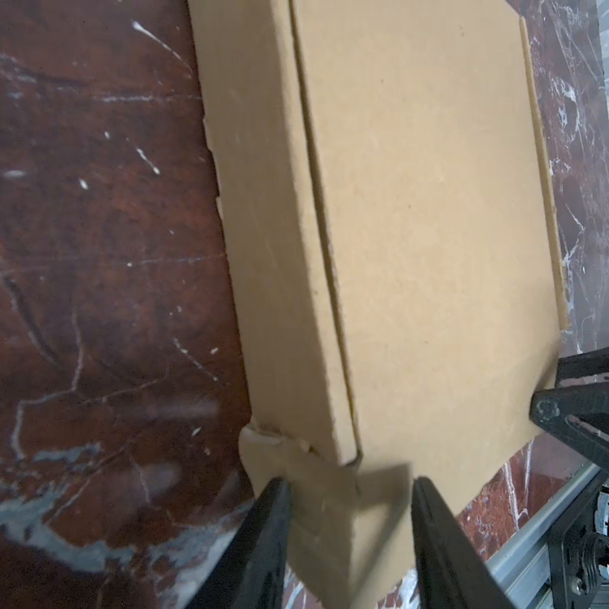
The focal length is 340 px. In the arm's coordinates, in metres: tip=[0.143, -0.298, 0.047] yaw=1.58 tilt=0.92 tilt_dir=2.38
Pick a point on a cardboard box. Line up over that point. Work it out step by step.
Cardboard box: at (375, 140)
Spot straight below the gripper: (351, 495)
Offset right in the image ≈ -0.002 m
Offset up in the image ≈ 0.093 m
Image right, in the arm's axes = (cos(yaw), sin(yaw)) = (cos(1.58), sin(1.58)) = (-0.009, 1.000)
Image up, in the arm's axes = (-sin(yaw), cos(yaw)) = (-1.000, -0.009)
Move = offset right * image right + offset up * image up = -0.002 * (-0.009, 1.000) + 0.093 * (-1.000, -0.009) = (-0.093, -0.003) m
Goal = tip + move = (0.143, -0.298) + (-0.093, -0.003) = (0.050, -0.301) m
Length of the move = sqrt((-0.093)^2 + (-0.003)^2) = 0.093 m
Lined up before moving (within 0.02 m)? 0.093 >= 0.02, so no
